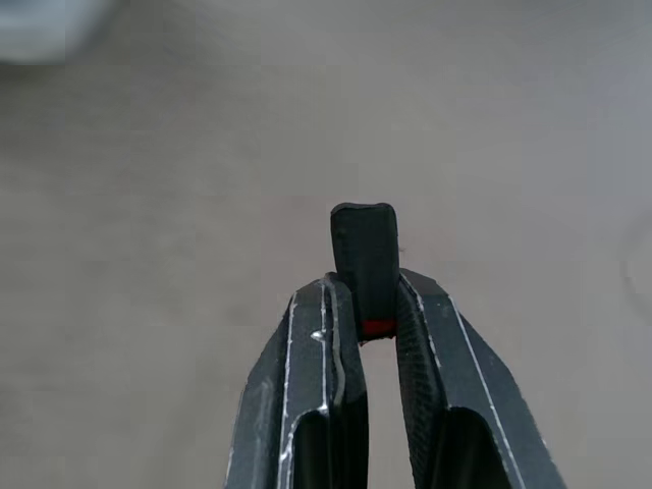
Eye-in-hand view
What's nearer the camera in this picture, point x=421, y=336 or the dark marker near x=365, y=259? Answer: point x=421, y=336
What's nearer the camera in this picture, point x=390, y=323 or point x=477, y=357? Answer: point x=477, y=357
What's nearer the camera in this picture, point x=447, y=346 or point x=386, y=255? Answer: point x=447, y=346
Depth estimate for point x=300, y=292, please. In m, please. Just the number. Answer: 0.085
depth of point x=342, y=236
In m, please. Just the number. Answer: 0.093
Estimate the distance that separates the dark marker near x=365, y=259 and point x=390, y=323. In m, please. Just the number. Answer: 0.015
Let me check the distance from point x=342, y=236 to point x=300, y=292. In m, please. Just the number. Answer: 0.017
